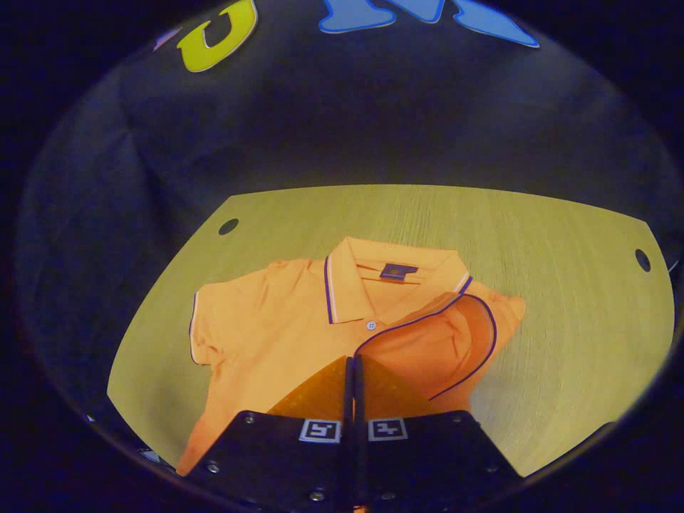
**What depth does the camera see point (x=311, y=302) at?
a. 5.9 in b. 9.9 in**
b. 9.9 in

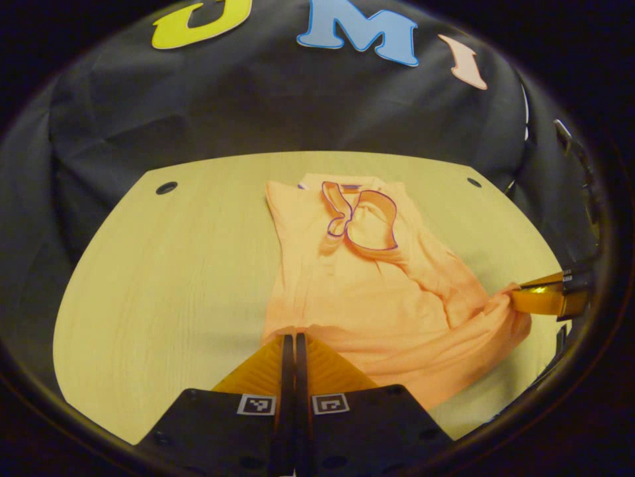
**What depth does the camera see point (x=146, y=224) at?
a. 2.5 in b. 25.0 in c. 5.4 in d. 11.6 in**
d. 11.6 in

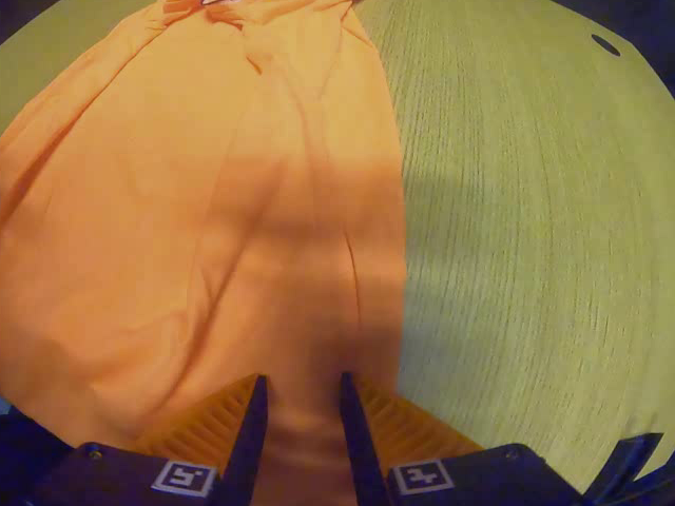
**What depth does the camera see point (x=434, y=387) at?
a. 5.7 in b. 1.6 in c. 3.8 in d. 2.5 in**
a. 5.7 in

